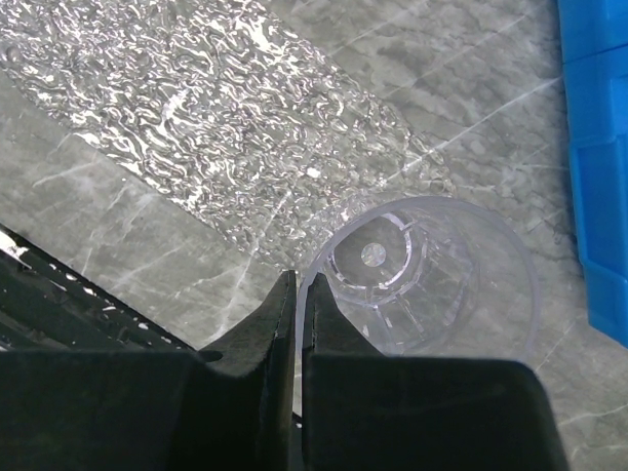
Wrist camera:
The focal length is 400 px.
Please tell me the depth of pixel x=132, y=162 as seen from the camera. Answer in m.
0.230 meters.
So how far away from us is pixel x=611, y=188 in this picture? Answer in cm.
19.9 centimeters.
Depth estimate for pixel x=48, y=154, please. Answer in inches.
Roughly 9.0 inches.
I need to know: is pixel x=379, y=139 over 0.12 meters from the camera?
yes
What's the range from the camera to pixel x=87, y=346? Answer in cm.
About 25.1 centimeters.
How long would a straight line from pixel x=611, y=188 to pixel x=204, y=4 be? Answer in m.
It's about 0.232 meters.
